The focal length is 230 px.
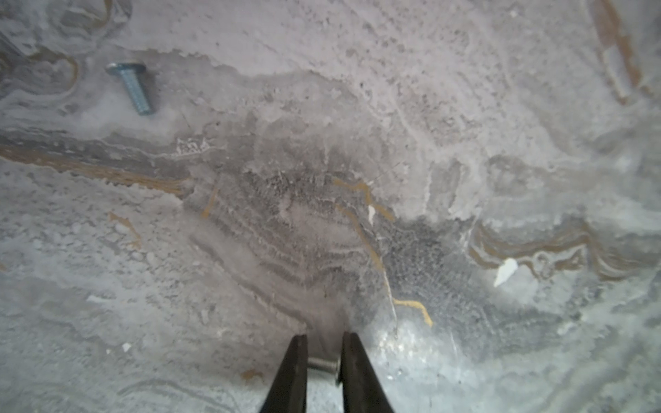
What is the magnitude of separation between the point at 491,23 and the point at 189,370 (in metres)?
0.171

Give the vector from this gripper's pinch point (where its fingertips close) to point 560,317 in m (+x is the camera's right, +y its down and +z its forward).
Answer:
(0.100, -0.008, 0.003)

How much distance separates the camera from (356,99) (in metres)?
0.086

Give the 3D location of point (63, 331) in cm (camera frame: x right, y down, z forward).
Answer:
(-10.3, 4.4, 9.1)

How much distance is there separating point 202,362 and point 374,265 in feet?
0.259

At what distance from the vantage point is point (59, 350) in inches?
3.61

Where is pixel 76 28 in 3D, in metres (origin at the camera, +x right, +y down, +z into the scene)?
(-0.085, -0.059, 0.079)

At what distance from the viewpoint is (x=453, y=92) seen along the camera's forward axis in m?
0.086

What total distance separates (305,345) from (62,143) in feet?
0.368

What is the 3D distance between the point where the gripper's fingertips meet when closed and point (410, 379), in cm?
4.0

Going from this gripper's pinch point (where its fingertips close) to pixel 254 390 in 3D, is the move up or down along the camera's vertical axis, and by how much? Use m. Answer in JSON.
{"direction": "down", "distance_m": 0.020}

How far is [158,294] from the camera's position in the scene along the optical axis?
0.091 metres

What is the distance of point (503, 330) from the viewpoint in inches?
3.85

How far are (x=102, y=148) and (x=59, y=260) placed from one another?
0.044 metres

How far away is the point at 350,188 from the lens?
0.292 ft

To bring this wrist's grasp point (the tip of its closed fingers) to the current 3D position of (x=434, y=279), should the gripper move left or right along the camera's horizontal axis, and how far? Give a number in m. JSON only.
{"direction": "right", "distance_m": 0.045}

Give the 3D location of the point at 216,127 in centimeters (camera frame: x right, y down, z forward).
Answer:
(-4.0, -2.9, 8.5)

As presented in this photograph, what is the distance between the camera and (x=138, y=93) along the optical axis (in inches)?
3.10

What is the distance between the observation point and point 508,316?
9.7 centimetres

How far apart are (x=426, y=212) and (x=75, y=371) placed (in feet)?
0.500

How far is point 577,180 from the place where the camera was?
0.302 ft

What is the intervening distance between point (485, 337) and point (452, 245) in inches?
1.61
